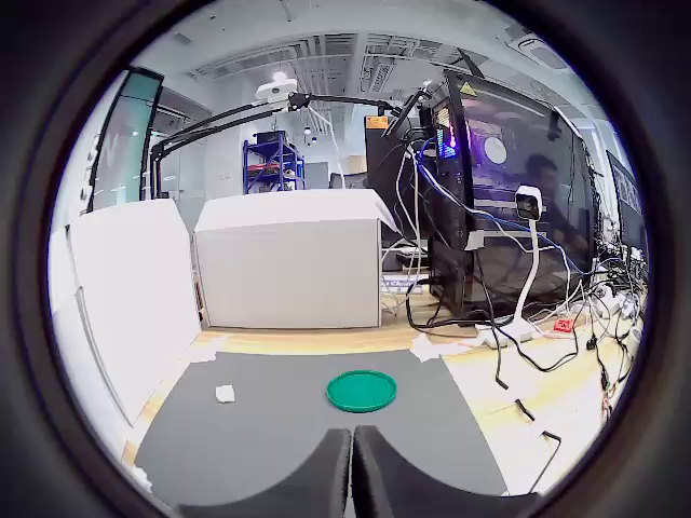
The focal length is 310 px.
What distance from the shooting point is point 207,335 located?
514 mm

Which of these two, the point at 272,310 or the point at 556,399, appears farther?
the point at 272,310

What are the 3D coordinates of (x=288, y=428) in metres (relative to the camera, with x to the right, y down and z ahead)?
(-0.065, 0.176, 0.280)

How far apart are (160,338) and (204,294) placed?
0.17m

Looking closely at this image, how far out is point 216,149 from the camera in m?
4.08

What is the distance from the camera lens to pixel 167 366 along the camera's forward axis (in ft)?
1.21

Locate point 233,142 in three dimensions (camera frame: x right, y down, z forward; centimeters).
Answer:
(-180.8, -196.8, 408.6)

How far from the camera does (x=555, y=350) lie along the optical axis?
356 millimetres

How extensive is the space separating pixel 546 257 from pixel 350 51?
13.564ft

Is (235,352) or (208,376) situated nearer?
(208,376)

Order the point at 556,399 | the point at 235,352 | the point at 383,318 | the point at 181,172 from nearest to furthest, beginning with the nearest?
the point at 556,399 → the point at 235,352 → the point at 383,318 → the point at 181,172

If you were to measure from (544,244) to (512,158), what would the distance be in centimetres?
18.7

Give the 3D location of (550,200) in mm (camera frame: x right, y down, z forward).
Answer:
(419, -141, 467)

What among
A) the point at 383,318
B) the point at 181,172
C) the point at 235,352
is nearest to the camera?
the point at 235,352

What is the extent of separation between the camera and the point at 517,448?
0.19m

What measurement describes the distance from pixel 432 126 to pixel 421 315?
39.2cm

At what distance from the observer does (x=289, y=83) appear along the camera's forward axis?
1.473ft

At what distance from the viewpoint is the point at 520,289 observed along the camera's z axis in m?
0.51

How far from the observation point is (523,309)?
51.3cm

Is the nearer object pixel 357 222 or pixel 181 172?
pixel 357 222

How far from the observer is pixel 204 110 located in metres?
3.58

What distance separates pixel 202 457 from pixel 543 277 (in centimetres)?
66.5

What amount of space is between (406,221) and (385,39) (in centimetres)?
357.1
